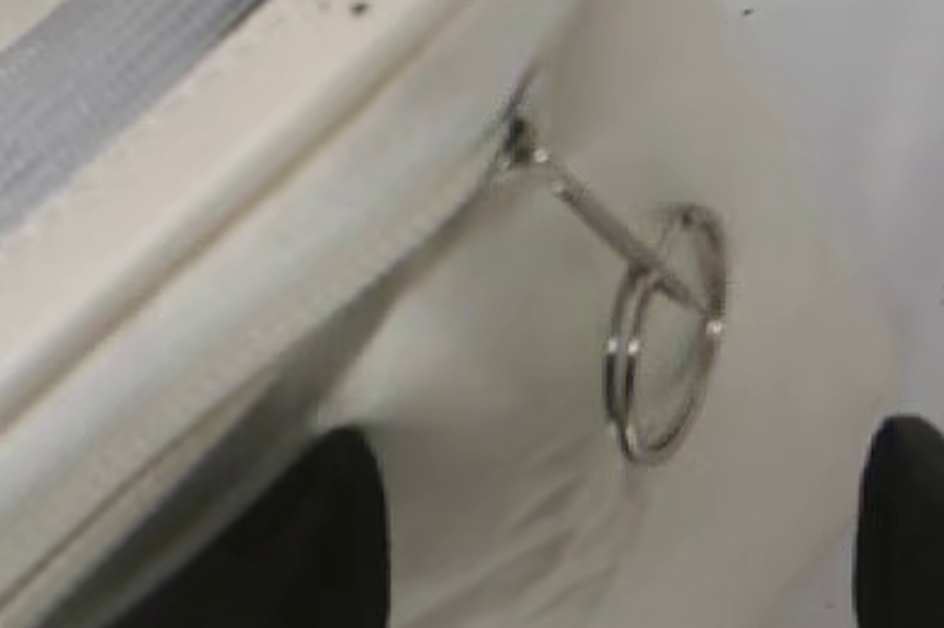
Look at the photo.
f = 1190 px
Is the bag seen at <270, 141> found on the right side of the jaws from the camera's view? (Y/N)
N

My camera shows the bag seen at <270, 141>; should I move up or down in this frame to point straight at it?
up

How far is the bag seen at <270, 141> from where the picture was taken, in cm? Digits only.
10.4

